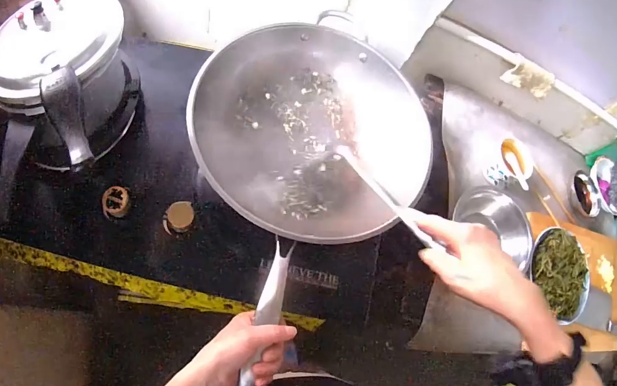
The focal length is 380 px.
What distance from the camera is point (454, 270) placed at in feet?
1.11

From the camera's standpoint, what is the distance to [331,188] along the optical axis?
587 millimetres

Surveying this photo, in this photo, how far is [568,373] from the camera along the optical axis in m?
0.26

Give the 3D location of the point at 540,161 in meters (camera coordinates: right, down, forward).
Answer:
(0.524, -0.090, 0.754)

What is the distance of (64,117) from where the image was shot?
0.36 m

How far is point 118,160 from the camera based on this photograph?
1.939 feet

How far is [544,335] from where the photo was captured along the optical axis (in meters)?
0.28

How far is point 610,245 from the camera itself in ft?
2.36

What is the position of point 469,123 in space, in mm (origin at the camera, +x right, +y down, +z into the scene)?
(323, -149, 720)

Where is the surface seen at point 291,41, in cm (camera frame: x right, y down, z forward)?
(-2.4, -24.5, 58.1)

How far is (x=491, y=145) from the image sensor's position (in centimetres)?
72.2

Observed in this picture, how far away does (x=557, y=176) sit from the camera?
2.456 feet
